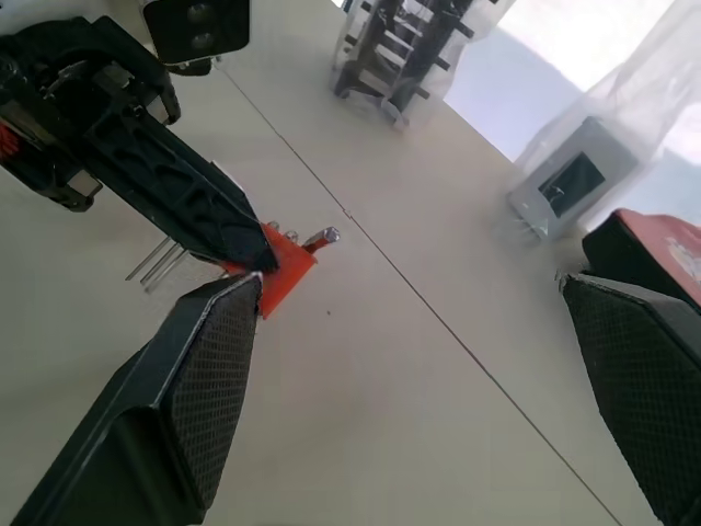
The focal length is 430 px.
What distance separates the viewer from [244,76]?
0.41 metres

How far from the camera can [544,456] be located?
248mm

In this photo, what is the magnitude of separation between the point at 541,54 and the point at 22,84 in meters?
0.68

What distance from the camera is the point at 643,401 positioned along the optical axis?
0.233ft

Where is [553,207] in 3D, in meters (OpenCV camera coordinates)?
(0.219, -0.058, 0.455)

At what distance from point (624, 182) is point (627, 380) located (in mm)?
414

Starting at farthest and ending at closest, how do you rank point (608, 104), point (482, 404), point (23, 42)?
point (608, 104), point (482, 404), point (23, 42)

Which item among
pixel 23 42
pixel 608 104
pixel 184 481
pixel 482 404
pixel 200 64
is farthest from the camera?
pixel 608 104

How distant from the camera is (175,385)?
61 mm

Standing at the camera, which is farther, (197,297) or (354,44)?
(354,44)

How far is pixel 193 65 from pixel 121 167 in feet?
0.23

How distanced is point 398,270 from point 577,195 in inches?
9.77

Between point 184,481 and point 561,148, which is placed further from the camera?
point 561,148

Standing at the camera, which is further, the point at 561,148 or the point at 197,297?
the point at 561,148

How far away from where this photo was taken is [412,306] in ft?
0.94

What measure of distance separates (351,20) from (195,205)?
0.38 meters

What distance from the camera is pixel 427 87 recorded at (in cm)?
49.0

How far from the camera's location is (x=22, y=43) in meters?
0.12

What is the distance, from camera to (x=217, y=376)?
0.07 meters

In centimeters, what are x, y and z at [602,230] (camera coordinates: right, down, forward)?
(22.8, -2.8, 38.2)

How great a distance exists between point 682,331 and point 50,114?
160mm

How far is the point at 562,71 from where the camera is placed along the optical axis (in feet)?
2.10

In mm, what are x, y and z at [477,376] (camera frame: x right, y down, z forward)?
(82, 71, 269)
